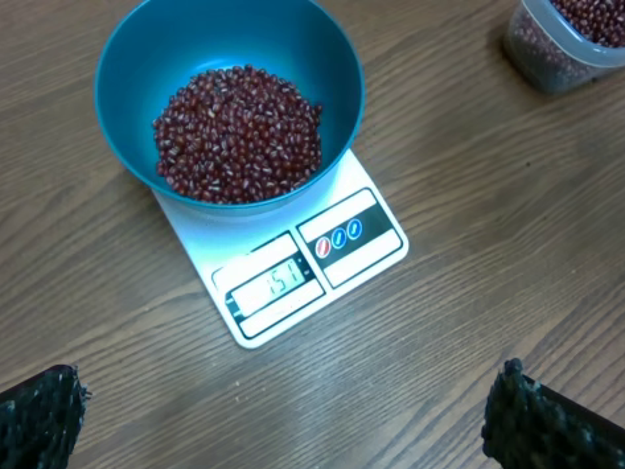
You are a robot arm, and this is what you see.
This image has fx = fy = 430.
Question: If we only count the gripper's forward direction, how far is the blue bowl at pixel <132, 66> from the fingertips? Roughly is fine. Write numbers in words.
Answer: ten inches

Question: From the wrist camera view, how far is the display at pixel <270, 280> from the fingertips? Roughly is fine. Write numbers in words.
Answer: nine inches

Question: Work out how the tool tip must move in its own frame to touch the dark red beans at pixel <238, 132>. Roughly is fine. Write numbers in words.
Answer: left: two inches, then up: zero inches, then forward: nine inches

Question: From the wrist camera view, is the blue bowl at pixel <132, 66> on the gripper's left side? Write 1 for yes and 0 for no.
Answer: 1

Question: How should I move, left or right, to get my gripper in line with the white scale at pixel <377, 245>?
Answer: right

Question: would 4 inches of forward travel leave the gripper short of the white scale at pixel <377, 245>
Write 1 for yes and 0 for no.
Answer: 1

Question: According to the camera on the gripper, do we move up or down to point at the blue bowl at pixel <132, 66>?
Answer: up

